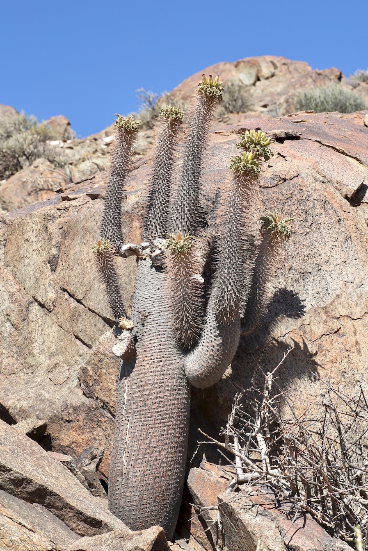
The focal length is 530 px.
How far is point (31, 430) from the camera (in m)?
4.324
